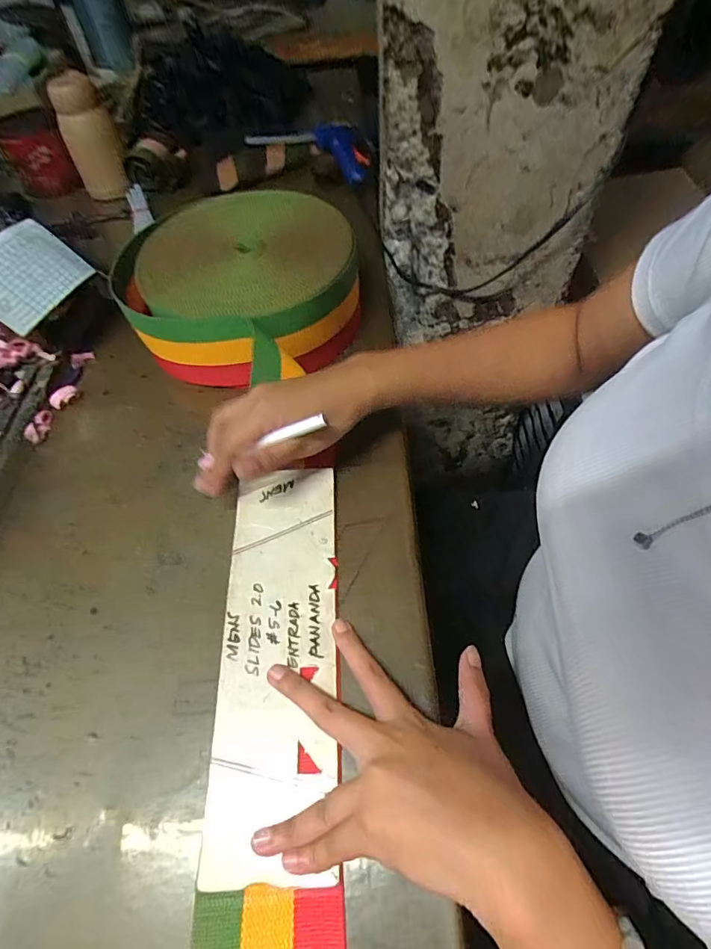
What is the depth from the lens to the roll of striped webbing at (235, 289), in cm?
48.4
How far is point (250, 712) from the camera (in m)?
0.319
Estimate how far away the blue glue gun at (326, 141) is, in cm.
64.5
